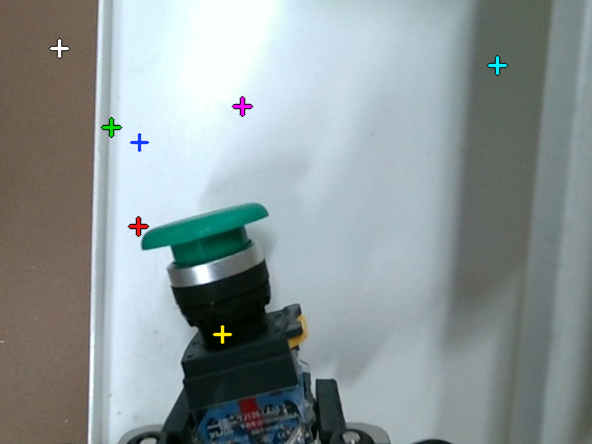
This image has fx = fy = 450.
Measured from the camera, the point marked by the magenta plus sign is 19.1 centimeters away.
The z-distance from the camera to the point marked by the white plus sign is 24.2 centimeters.
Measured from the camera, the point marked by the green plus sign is 18.7 centimeters away.
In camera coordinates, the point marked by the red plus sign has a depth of 18.4 centimeters.
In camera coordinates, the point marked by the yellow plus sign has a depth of 12.3 centimeters.
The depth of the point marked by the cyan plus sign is 19.9 centimeters.
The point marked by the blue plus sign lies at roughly 18.8 centimeters from the camera.
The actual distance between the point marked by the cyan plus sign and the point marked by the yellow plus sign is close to 16.7 centimeters.
